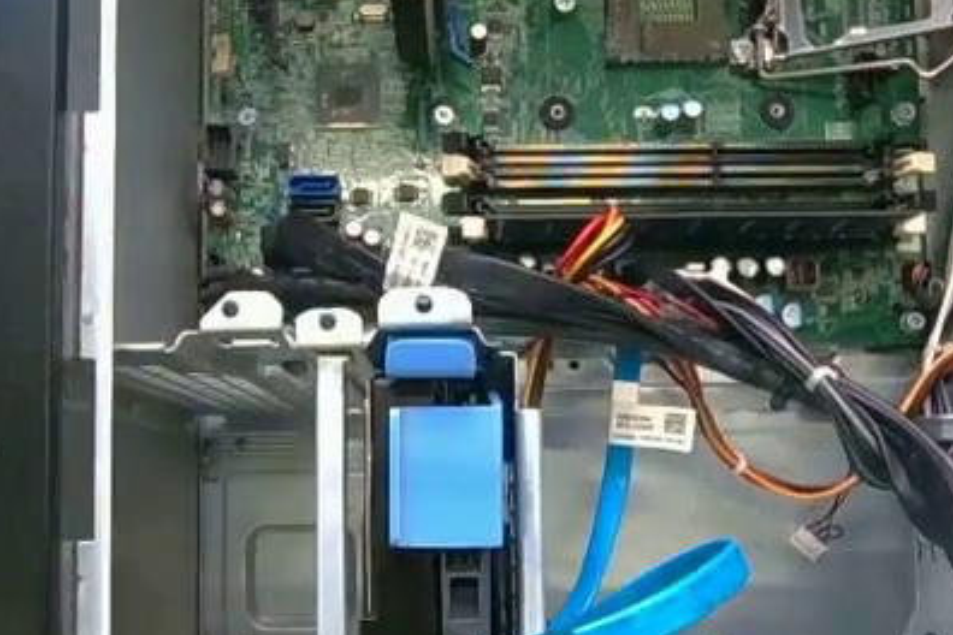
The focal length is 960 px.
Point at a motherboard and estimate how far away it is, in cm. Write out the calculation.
Pixel: (487, 39)
Edges: (208, 93), (920, 93)
Size in the image = 920 - 208 = 712 px
Physical size ≈ 24.4 cm
Depth = focal length × physical size / size in the image = 960 × 24.4 / 712 = 32.9 cm
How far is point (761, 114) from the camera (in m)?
0.326
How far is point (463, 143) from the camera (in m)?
0.305
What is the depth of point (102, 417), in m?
0.168
